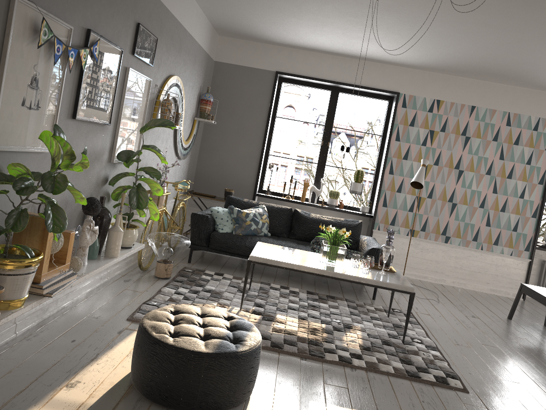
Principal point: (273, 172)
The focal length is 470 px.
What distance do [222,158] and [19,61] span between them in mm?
4632

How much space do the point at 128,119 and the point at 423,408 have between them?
10.3 ft

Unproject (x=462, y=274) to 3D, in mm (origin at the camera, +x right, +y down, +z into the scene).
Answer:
(2761, 1475, 6872)

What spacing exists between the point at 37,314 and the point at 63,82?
1553mm

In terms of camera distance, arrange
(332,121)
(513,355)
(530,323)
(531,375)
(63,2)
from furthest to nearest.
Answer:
(332,121) > (530,323) > (513,355) > (531,375) > (63,2)

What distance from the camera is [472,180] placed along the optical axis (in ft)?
22.4

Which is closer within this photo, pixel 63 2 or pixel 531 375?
pixel 63 2

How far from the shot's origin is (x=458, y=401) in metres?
3.17

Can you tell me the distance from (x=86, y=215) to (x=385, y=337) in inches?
106

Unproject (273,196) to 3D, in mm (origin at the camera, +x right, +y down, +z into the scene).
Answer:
(12, 354, 7120)

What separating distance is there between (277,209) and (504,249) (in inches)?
137

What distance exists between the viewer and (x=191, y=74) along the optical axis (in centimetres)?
594

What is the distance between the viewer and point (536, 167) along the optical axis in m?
6.77

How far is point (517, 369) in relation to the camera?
398cm

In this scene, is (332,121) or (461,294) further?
(332,121)

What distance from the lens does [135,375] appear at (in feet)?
8.36

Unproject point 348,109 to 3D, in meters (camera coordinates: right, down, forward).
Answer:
(6.04, -5.04, 37.50)

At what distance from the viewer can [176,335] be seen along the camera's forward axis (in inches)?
102

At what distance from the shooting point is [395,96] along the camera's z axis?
6.94 meters

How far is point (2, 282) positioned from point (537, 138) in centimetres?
686

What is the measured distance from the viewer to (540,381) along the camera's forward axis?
3799 millimetres

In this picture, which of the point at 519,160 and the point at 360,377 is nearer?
the point at 360,377

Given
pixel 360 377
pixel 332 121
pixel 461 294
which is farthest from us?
pixel 332 121
